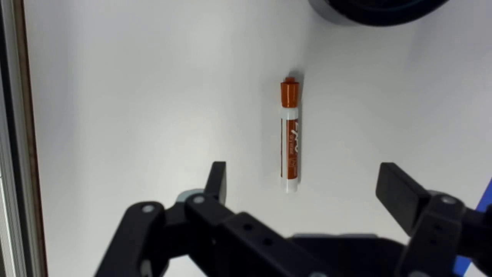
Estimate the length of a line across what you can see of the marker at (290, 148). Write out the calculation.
True span ≈ 12.8 cm
Opposite edges: (290, 77), (290, 192)
Span in the image = 192 − 77 = 115 px
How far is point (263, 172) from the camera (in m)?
0.319
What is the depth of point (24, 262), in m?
0.363
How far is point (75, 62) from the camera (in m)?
0.293
